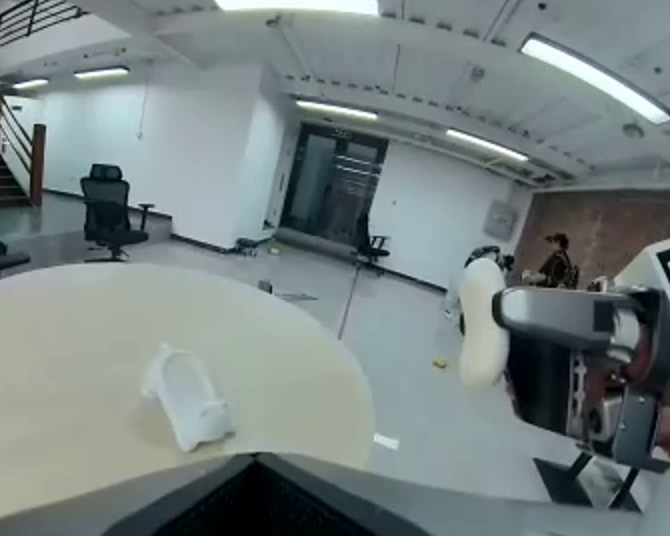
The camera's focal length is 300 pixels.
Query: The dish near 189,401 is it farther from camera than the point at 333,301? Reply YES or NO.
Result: NO
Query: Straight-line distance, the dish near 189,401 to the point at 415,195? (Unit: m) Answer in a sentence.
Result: As the crow flies, the dish near 189,401 to the point at 415,195 is 6.04 metres.
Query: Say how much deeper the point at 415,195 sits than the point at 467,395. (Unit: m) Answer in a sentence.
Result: The depth of the point at 415,195 minus the depth of the point at 467,395 comes out to 3.51 metres.
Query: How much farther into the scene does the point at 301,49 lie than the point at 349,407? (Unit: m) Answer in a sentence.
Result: Compared with the point at 349,407, the point at 301,49 is farther from the lens by 2.90 metres.
